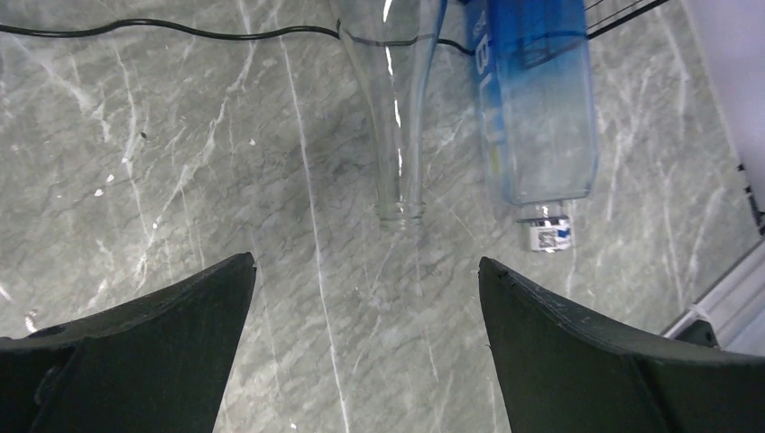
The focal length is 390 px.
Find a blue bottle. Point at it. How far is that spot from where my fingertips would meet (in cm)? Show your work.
Where the fingertips would meet: at (365, 264), depth ≈ 14.9 cm
Blue bottle: at (527, 33), depth ≈ 24.0 cm
Forward = object depth - fingertip depth = 24.0 - 14.9 = 9.1 cm
Right of the fingertips ≈ 9.7 cm
Down from the fingertips ≈ -13.3 cm
Total distance = sqrt(forward^2 + right^2 + down^2) = sqrt(9.1^2 + 9.7^2 + (-13.3)^2) = 18.8 cm
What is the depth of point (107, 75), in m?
0.229
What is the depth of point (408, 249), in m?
0.298
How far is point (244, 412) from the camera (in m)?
0.263
